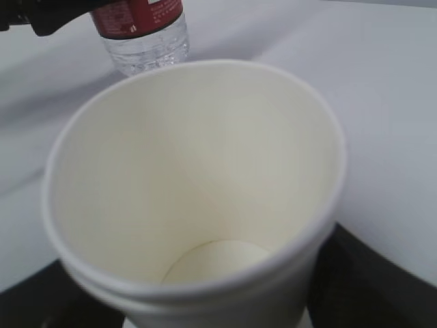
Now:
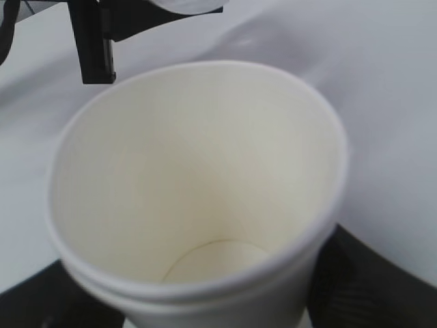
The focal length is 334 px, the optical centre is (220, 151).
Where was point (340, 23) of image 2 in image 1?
[242, 39]
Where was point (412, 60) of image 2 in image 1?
[296, 61]
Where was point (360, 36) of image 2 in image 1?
[257, 47]
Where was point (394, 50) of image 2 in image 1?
[283, 56]
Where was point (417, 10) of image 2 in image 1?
[301, 27]
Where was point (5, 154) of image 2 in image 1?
out of view
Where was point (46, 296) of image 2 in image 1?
on the gripper
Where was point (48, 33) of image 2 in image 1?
out of view
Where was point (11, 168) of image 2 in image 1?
out of view
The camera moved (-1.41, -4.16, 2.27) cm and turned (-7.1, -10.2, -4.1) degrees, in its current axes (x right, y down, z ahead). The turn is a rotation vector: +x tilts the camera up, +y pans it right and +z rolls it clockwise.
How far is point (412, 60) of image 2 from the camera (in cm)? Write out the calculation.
Same point in image 1: (296, 61)
Lens distortion: small
Corrected for the turn = (296, 61) rotated by (7.1, 10.2, 4.1) degrees = (376, 16)
Disparity in y = 16 − 60 = -44 px
Pixels from centre = 16 − 151 = -135 px
Depth = (focal length × move down − pixels from centre × move ahead) ÷ disparity = (334 × (-4.16) − (-135) × 2.27) ÷ (-44) = (-1389.44 − (-306.45)) ÷ (-44) = -1082.99 ÷ (-44) = 24.6 cm
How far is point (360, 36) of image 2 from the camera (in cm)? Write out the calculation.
Same point in image 1: (257, 47)
Lens distortion: small
Corrected for the turn = (257, 47) rotated by (7.1, 10.2, 4.1) degrees = (332, 0)
Disparity in y = 0 − 36 = -36 px
Pixels from centre = 0 − 151 = -151 px
Depth = (focal length × move down − pixels from centre × move ahead) ÷ disparity = (334 × (-4.16) − (-151) × 2.27) ÷ (-36) = (-1389.44 − (-342.77)) ÷ (-36) = -1046.67 ÷ (-36) = 29.1 cm
